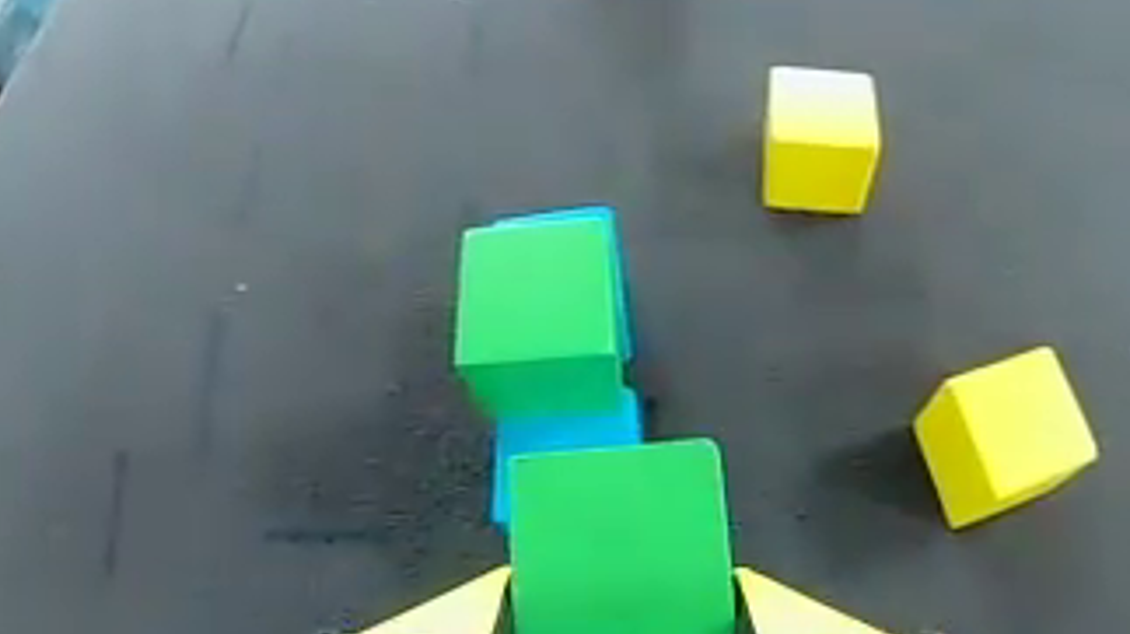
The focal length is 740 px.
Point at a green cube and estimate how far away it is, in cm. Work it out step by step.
Position in the image: (624, 572)
Edges: (512, 561), (728, 545)
Size in pixels = √((728 - 512)² + (561 - 545)²) = 217 px
Actual size ≈ 3.0 cm
Depth = focal length · actual size / size in pixels = 740 · 3.0 / 217 = 10.2 cm
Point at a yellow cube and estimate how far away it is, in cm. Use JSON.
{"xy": [1002, 432], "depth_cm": 14.6}
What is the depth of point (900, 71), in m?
0.244
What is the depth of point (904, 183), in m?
0.219
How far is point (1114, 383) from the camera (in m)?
0.180
